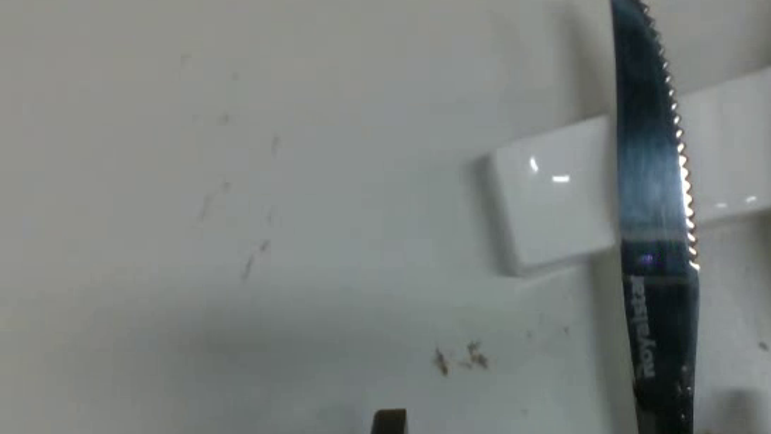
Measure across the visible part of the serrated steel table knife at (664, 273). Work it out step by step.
True size ≈ 1.7 cm
Edges: (621, 276), (697, 272)
Size in pixels = sqrt((697 - 621)^2 + (276 - 272)^2) = 76 px
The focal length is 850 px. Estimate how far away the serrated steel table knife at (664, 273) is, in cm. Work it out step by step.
Distance from the camera = focal length * true size / size in pixels = 850 * 1.7 / 76 = 19.0 cm
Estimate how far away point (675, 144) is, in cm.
19.5
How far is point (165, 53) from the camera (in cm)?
22.6
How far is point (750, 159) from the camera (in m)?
0.20
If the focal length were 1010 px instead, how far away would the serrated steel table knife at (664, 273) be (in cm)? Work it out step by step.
Distance from the camera = focal length * true size / size in pixels = 1010 * 1.7 / 76 = 22.6 cm
